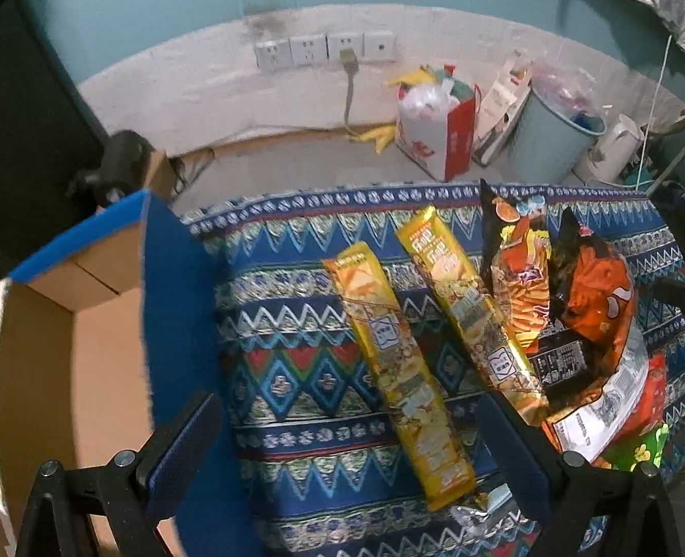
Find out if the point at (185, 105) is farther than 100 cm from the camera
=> No.
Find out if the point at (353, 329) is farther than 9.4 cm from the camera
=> Yes.
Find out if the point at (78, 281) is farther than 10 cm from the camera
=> Yes.
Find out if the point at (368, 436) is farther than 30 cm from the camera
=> No.
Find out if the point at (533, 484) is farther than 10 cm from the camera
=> No.
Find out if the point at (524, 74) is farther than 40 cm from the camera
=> Yes.
